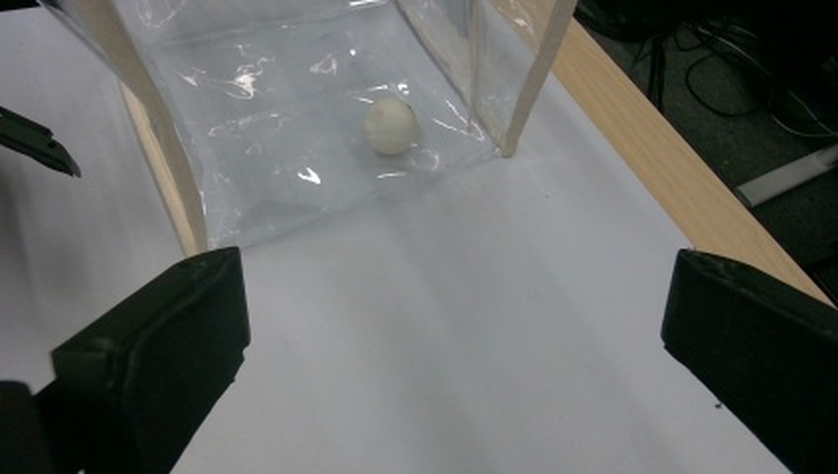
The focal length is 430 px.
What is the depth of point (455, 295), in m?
0.282
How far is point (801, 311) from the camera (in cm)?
6.5
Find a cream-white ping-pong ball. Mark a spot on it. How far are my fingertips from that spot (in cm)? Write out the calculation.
Where the fingertips would meet: pixel (452, 261), depth: about 11.2 cm
Cream-white ping-pong ball: pixel (392, 123), depth: about 33.7 cm
Ahead = object depth - fingertip depth = 33.7 - 11.2 = 22.5 cm
Right of the fingertips: about -2.9 cm
Down from the fingertips: about -9.5 cm
Distance = sqrt(ahead^2 + right^2 + down^2) = sqrt(22.5^2 + (-2.9)^2 + (-9.5)^2) = 24.6 cm
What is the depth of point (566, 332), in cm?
28.0
